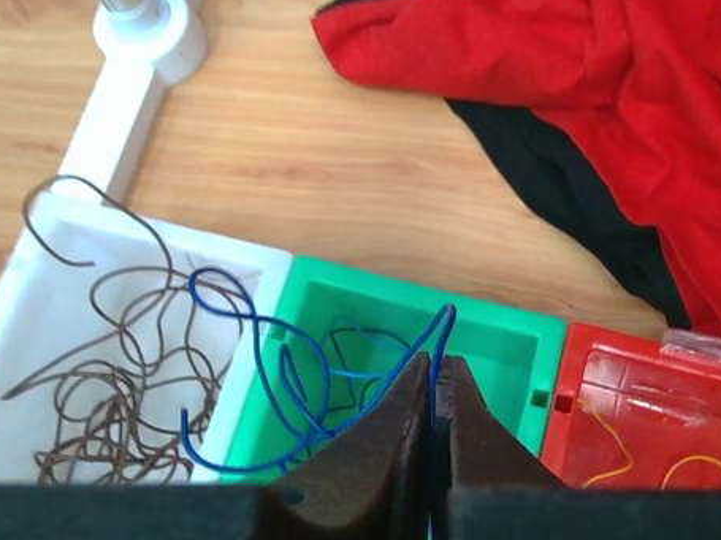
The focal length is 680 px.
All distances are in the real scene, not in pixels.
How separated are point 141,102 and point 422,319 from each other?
0.219 meters

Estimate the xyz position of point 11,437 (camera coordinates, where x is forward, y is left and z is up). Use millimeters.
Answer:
(330, 154, -76)

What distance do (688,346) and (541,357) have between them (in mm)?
61

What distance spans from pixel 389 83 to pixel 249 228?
0.116 meters

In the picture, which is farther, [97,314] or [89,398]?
[89,398]

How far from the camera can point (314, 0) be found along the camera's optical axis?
44.0 cm

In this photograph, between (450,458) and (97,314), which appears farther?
(97,314)

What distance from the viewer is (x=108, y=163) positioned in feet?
1.310

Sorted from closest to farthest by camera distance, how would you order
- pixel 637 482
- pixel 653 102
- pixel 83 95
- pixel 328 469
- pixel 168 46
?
pixel 328 469
pixel 637 482
pixel 653 102
pixel 168 46
pixel 83 95

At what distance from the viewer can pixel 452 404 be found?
110mm

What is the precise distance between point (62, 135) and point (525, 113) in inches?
10.75

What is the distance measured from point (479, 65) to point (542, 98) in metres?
0.039

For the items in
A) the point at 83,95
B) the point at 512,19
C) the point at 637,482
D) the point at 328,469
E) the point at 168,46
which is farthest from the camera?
the point at 83,95

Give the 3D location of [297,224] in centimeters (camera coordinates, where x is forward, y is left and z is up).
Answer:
(39.5, 3.4, 2.6)

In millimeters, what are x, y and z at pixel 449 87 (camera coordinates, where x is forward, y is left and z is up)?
(386, -51, 104)

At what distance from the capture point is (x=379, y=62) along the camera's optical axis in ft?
1.282

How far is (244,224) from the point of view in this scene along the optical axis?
40.0cm

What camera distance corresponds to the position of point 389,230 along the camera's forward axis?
38.6 cm

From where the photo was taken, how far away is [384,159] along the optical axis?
1.311ft

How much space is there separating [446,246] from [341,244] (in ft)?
0.192

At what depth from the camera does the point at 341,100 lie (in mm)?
415

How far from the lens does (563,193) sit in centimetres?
36.4
